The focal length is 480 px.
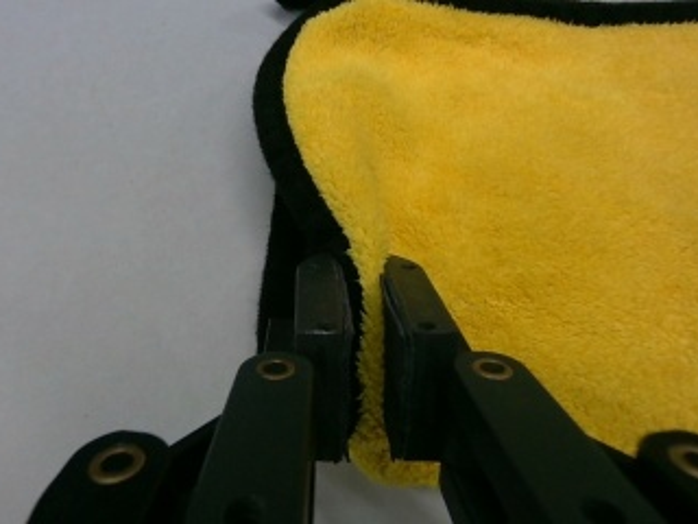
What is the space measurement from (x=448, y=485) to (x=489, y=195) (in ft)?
0.258

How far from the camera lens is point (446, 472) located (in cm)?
7.5

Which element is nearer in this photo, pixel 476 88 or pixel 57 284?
pixel 57 284

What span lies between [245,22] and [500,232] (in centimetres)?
13.8

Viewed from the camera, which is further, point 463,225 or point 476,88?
point 476,88

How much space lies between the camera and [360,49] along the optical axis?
0.161 metres

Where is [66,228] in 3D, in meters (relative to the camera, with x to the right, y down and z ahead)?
(-0.087, -0.011, 0.140)

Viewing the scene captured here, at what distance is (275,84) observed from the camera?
0.148 meters

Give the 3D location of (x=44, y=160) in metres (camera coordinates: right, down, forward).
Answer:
(-0.103, -0.034, 0.152)

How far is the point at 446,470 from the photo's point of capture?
7.5 centimetres

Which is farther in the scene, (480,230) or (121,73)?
(121,73)

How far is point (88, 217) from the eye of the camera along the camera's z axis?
0.467 ft

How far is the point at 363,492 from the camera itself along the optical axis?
0.317 feet

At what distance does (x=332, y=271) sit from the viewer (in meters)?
0.091

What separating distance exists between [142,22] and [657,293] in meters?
0.201

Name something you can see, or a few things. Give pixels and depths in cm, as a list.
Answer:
- yellow cloth (555, 177): 13.3 cm

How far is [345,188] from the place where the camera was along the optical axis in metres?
0.109

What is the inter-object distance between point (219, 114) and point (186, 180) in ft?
0.098
